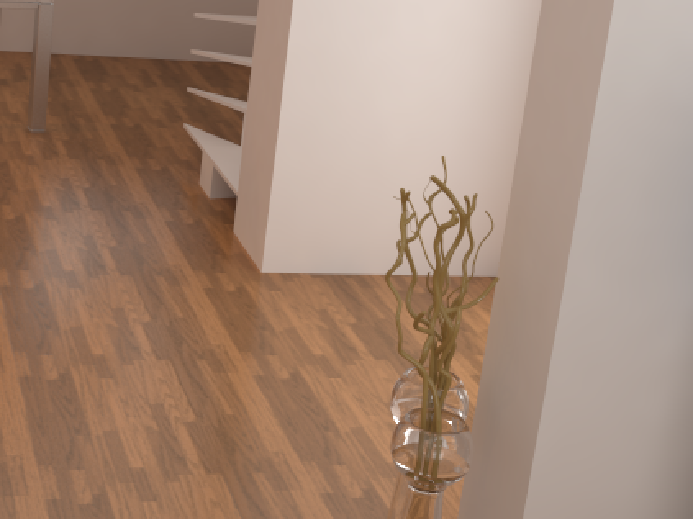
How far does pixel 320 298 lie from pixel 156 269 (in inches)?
26.5

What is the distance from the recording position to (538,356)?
3621mm

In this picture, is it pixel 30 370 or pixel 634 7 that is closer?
pixel 634 7

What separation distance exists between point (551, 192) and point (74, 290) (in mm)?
2501

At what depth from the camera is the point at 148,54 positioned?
9.53m

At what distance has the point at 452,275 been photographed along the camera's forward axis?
6.25 m

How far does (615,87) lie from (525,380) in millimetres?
787

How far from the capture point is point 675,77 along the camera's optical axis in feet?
11.1

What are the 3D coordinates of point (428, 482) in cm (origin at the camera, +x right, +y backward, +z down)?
(19, -356, 53)

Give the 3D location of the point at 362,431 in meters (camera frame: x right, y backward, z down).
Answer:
(0.05, -4.73, 0.55)

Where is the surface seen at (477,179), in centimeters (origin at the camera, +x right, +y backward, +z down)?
(54, -612, -34)

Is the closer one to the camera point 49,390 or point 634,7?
point 634,7

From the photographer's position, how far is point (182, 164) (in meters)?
7.30

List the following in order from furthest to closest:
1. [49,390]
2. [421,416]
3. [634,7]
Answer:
[49,390] > [421,416] > [634,7]

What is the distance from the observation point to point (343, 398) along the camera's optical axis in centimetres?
494

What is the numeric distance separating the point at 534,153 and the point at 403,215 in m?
0.40

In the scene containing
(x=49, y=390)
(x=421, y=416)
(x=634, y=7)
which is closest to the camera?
(x=634, y=7)

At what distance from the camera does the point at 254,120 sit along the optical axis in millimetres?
6101

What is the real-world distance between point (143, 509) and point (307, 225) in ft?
6.90

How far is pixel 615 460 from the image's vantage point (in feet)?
12.2

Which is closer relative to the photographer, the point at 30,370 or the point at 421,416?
the point at 421,416

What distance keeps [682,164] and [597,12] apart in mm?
422

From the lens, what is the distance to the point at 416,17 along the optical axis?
5.78 m
